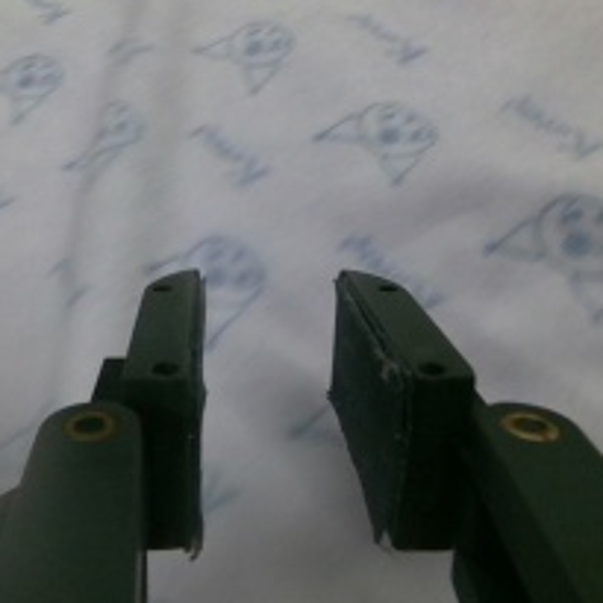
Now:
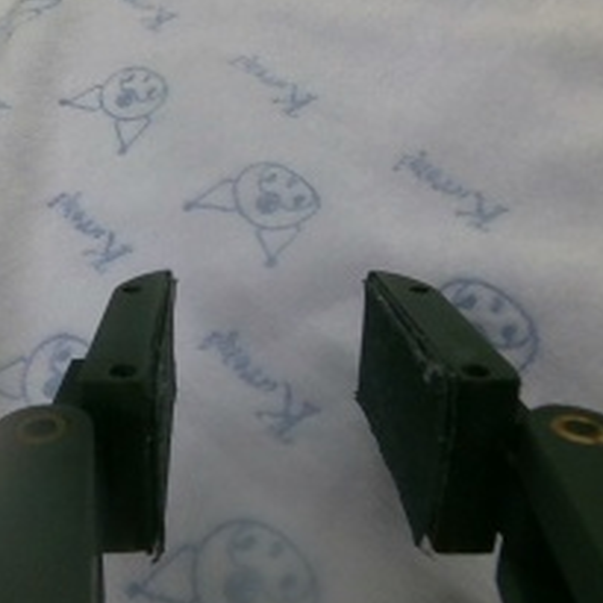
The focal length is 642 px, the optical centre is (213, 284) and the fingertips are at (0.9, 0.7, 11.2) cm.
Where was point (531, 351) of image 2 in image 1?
out of view
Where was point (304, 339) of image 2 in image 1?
[429, 244]
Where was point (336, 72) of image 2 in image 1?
[444, 29]
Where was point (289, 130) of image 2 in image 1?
[405, 77]
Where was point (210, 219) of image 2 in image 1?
[339, 147]
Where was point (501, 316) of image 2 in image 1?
out of view
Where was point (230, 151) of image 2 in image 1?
[353, 93]
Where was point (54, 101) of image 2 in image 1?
[187, 50]
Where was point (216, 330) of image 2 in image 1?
[351, 237]
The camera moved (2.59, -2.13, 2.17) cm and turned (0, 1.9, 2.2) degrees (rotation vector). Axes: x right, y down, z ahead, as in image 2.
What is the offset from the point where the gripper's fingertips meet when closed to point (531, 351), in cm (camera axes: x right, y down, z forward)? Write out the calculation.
In image 1: out of view, so can't triangulate
Depth: about 10.8 cm
Right of the camera = (x - centre x) * depth / focal length = (531 - 213) * 10.8 / 642 = 5.3 cm
Down from the camera = (y - centre y) * depth / focal length = (351 - 284) * 10.8 / 642 = 1.1 cm
From the fingertips = (right, down, depth) - fingertips = (5.3, 1.1, 10.8) - (0.9, 0.7, 11.2) = (4.4, 0.4, -0.4) cm
Is that point where the fingertips would close? maybe
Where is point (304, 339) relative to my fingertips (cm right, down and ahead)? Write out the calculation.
In image 1: (429, 244)
Lens distortion: small
Without the rotation = (429, 244) rotated by (0, -1.9, -2.2) degrees = (404, 237)
Shift in y = 237 - 339 = -102 px
Pixels from centre = 237 - 284 = -47 px
Depth = (focal length * move down - pixels from centre * move ahead) / shift = (642 * (-2.13) - (-47) * 2.17) / (-102) = (-1367.46 - (-101.99)) / (-102) = -1265.47 / (-102) = 12.4 cm
Right of the camera = (x - centre x) * depth / focal length = (304 - 213) * 12.4 / 642 = 1.8 cm
Down from the camera = (y - centre y) * depth / focal length = (339 - 284) * 12.4 / 642 = 1.1 cm
From the fingertips = (right, down, depth) - fingertips = (1.8, 1.1, 12.4) - (0.9, 0.7, 11.2) = (0.9, 0.4, 1.2) cm
Is that point where the fingertips would close? maybe
